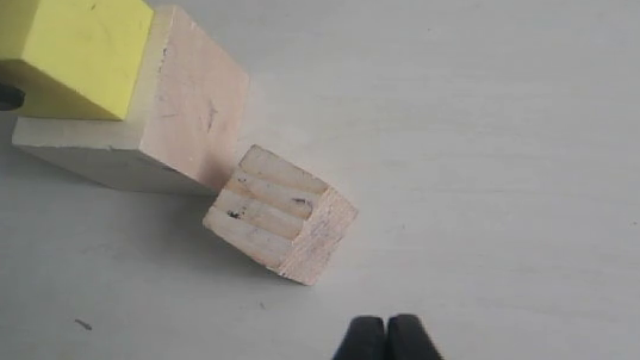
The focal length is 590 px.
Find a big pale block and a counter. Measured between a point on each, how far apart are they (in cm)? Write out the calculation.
Big pale block: pixel (179, 100), depth ≈ 30.6 cm
Counter: pixel (571, 173), depth ≈ 30.2 cm
Gap in the image plane ≈ 20.6 cm
Depth gap = 30.6 - 30.2 = 0.4 cm
Total distance = √(gap in the image plane² + depth gap²) = √(20.6² + 0.4²) = 20.6 cm
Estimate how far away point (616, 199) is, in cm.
29.2
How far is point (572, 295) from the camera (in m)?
0.285
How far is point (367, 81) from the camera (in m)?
0.351
